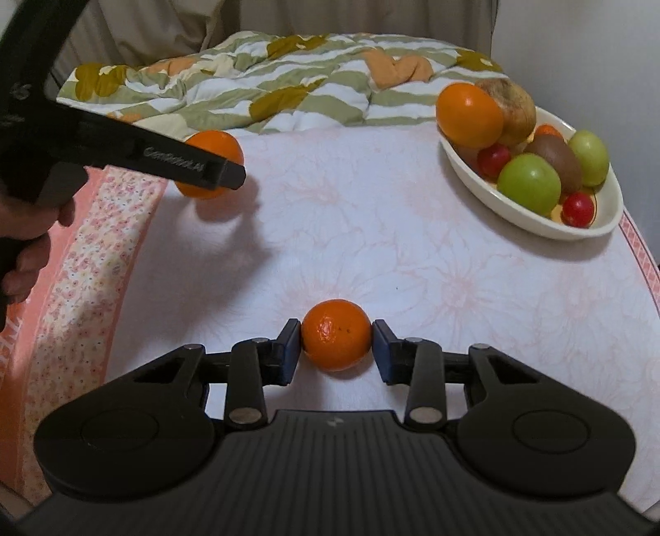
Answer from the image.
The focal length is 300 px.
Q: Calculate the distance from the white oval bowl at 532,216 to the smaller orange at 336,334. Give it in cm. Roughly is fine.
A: Roughly 15 centimeters in a straight line.
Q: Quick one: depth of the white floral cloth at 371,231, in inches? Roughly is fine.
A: 9 inches or so.
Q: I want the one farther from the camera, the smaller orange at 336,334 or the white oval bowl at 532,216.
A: That's the white oval bowl.
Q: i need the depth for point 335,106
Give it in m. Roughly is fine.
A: It's roughly 0.58 meters from the lens.
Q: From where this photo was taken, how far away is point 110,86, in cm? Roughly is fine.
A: Estimated at 69 centimeters.
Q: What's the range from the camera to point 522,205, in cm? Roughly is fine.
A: The depth is 19 centimeters.
